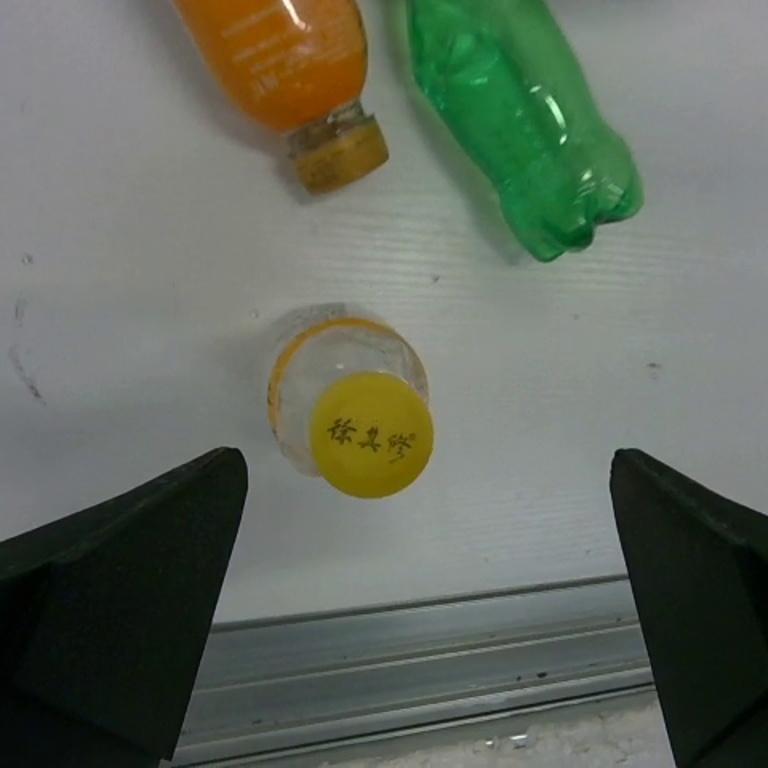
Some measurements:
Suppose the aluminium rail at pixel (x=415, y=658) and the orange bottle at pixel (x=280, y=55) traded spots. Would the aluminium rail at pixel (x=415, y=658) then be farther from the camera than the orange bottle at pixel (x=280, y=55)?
no

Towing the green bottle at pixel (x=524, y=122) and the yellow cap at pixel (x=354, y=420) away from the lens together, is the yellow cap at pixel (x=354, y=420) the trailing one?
yes

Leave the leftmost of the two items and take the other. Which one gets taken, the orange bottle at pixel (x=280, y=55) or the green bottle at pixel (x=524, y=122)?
the green bottle

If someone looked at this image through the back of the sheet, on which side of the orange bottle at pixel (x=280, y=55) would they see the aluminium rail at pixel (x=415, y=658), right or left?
left

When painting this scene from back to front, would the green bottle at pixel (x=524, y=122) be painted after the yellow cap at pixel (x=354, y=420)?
no

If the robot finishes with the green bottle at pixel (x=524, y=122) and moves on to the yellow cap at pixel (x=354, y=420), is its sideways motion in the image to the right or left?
left

